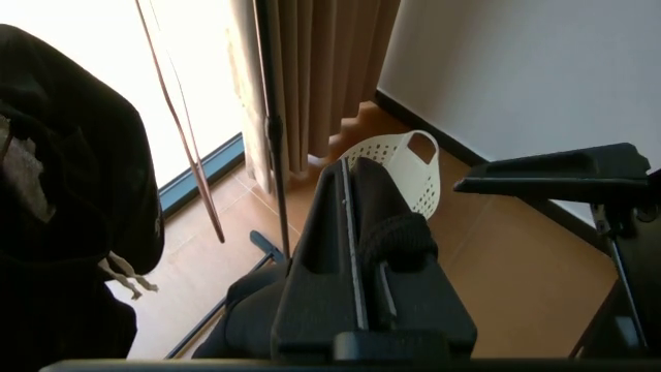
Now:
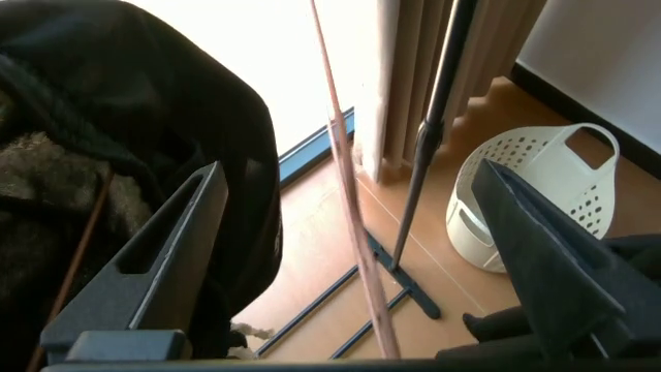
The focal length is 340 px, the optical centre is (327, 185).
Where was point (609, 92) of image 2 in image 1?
[440, 110]
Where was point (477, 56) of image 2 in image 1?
[338, 82]
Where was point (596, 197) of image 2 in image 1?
[431, 185]
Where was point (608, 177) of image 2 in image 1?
[435, 168]
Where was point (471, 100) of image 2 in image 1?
[344, 120]
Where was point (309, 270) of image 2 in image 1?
[209, 278]
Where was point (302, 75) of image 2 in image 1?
[189, 99]
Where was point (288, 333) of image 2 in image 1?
[191, 340]
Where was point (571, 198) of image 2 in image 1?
[418, 189]
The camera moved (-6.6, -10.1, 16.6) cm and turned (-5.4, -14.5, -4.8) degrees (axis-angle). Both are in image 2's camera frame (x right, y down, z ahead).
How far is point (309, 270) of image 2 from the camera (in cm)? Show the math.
In image 1: (209, 278)
Lens distortion: small
With the camera's turn undone = (209, 278) rotated by (5.4, 14.5, 4.8) degrees = (295, 234)
Disparity in y = 234 - 270 = -36 px
Pixels from centre = 234 - 185 = 49 px
Depth = (focal length × move down - pixels from centre × move ahead) / disparity = (340 × (-10.1) - 49 × 16.6) / (-36) = (-3434 - 813.4) / (-36) = -4247.4 / (-36) = 118.0 cm
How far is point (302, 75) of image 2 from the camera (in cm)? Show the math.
In image 1: (189, 99)
Lens distortion: small
With the camera's turn undone = (189, 99) rotated by (5.4, 14.5, 4.8) degrees = (288, 63)
Disparity in x = 288 - 302 = -14 px
Pixels from centre = 288 - 327 = -39 px
Depth = (focal length × move right - pixels from centre × move ahead) / disparity = (340 × (-6.6) - (-39) × 16.6) / (-14) = (-2244 - (-647.4)) / (-14) = -1596.6 / (-14) = 114.0 cm
